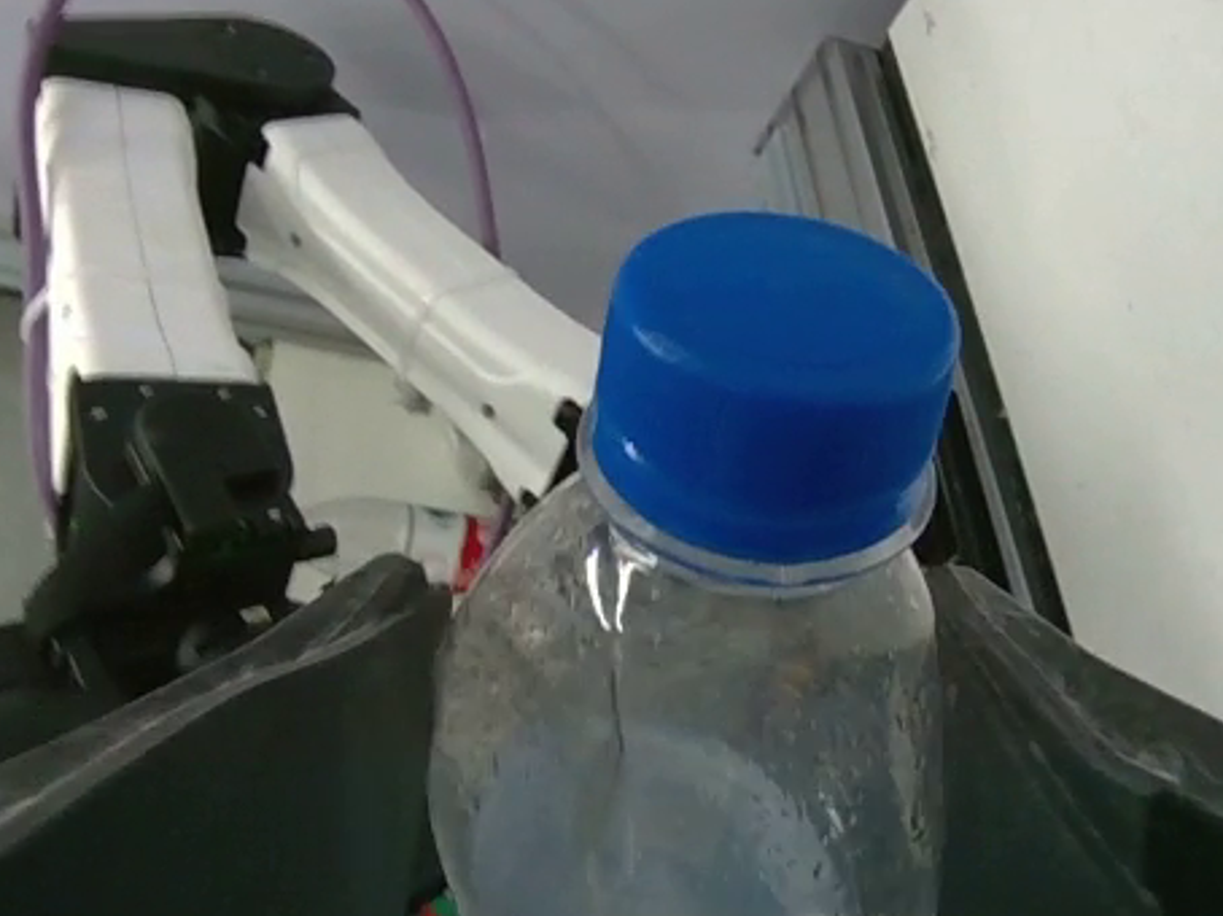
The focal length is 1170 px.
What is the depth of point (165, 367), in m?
0.356
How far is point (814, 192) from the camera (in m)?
0.639
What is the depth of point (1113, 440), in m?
0.400
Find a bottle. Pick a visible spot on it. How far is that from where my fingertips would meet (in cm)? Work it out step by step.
Where the fingertips would meet: pixel (673, 581), depth ≈ 14.9 cm
Bottle: pixel (685, 769), depth ≈ 10.8 cm
Forward = object depth - fingertip depth = 10.8 - 14.9 = -4.1 cm
Right of the fingertips ≈ 0.2 cm
Down from the fingertips ≈ 1.3 cm
Distance = sqrt(forward^2 + right^2 + down^2) = sqrt((-4.1)^2 + 0.2^2 + 1.3^2) = 4.3 cm
